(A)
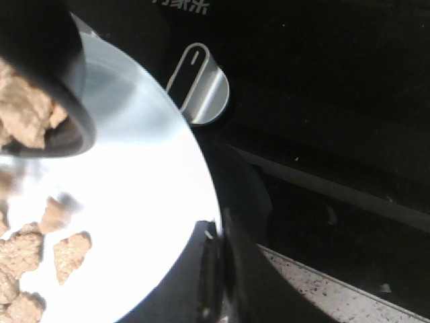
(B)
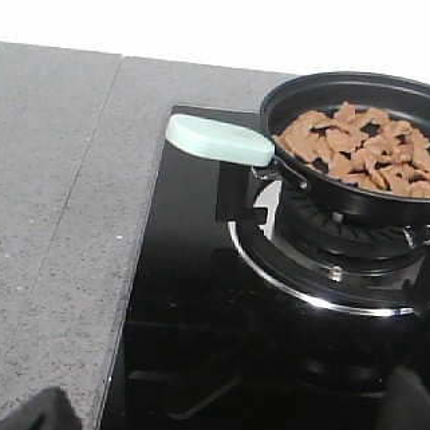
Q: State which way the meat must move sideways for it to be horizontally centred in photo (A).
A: Right
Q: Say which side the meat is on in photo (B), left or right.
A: Right
